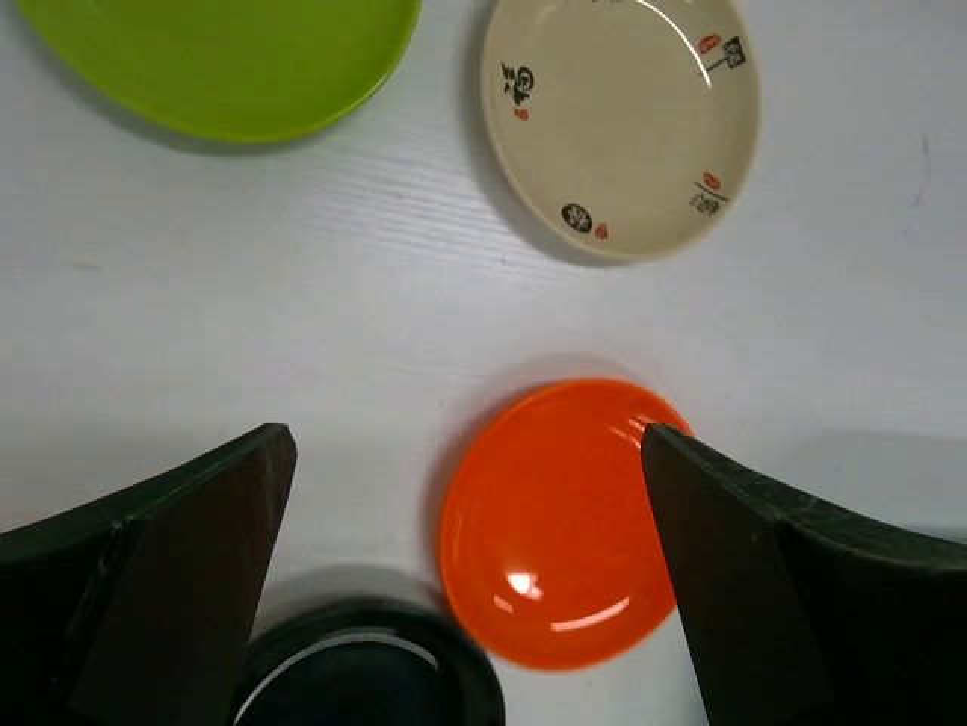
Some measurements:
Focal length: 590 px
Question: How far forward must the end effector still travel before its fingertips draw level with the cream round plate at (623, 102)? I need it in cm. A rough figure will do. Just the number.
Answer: 21

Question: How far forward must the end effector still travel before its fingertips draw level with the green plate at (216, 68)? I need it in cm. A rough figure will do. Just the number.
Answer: 16

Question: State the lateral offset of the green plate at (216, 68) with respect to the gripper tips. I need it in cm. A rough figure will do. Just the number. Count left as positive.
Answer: 10

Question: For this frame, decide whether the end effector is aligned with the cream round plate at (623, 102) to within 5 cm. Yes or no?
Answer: No.

